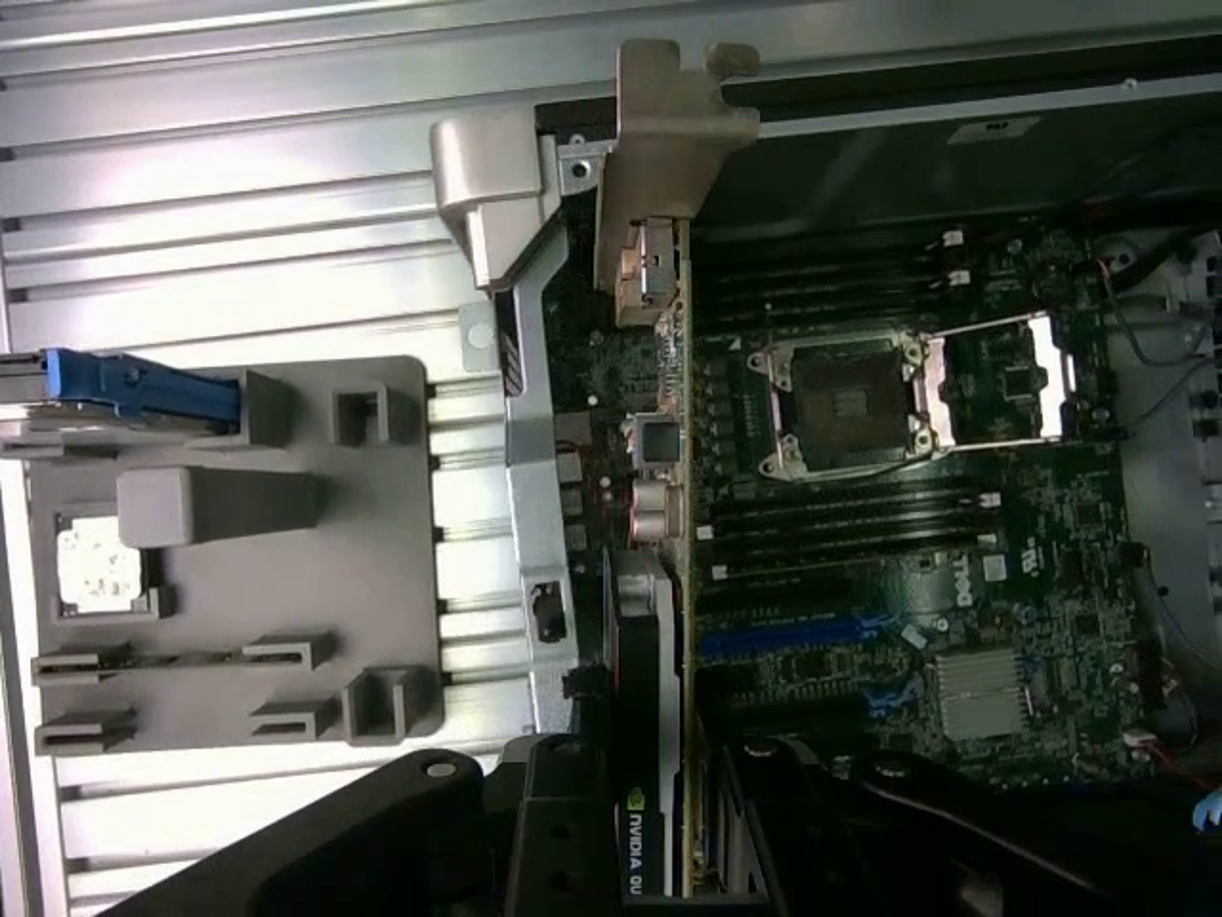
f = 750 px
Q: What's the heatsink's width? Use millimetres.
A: 42 millimetres
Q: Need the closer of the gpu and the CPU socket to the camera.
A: the gpu
